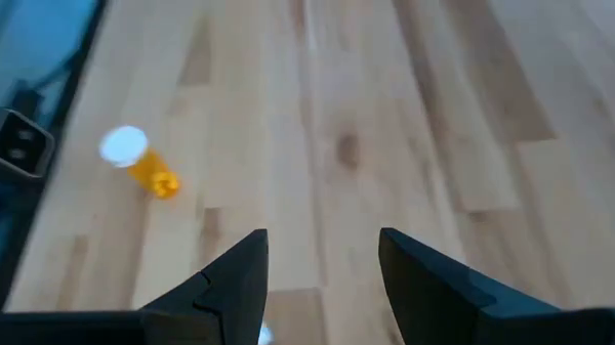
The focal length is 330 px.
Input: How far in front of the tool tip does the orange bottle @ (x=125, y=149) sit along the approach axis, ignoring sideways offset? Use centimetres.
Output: 10.4 cm
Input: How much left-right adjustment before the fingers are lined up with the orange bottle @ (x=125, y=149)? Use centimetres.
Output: 11.8 cm left
